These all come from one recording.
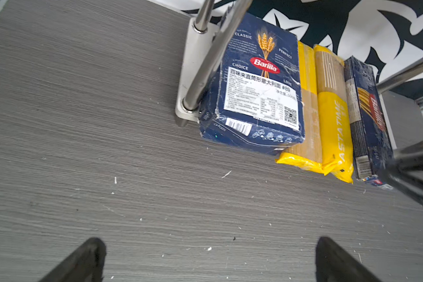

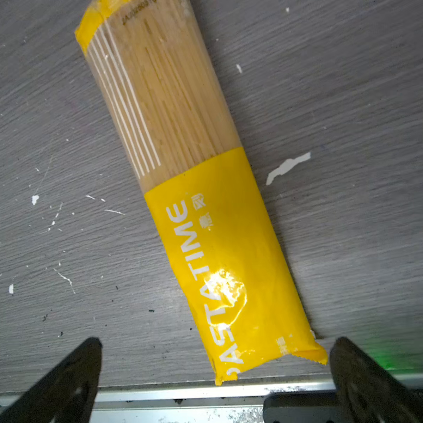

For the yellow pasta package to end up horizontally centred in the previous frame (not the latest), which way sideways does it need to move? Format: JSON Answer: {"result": "left"}
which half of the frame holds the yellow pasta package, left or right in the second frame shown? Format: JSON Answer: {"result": "left"}
